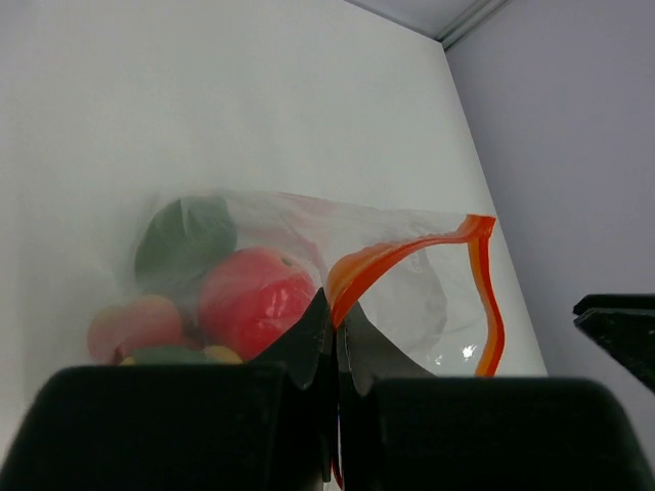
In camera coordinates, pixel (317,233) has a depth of forty-three centimetres.
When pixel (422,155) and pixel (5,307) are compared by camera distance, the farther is pixel (422,155).
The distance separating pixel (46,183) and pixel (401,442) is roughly thirty-five centimetres.
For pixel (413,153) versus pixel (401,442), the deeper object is pixel (413,153).
